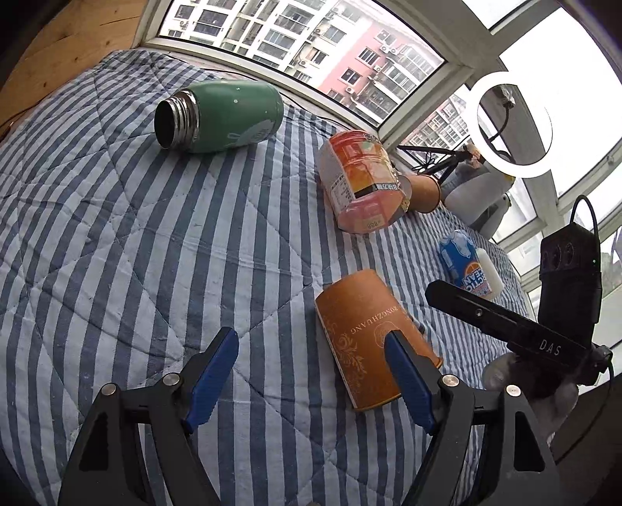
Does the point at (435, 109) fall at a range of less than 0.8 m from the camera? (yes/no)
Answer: Yes
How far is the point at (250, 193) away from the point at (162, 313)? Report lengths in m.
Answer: 0.137 m
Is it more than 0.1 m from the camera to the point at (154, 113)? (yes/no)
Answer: Yes
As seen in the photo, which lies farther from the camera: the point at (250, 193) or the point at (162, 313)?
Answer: The point at (250, 193)
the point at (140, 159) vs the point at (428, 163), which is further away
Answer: The point at (428, 163)
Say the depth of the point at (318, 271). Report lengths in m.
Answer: 0.216 m
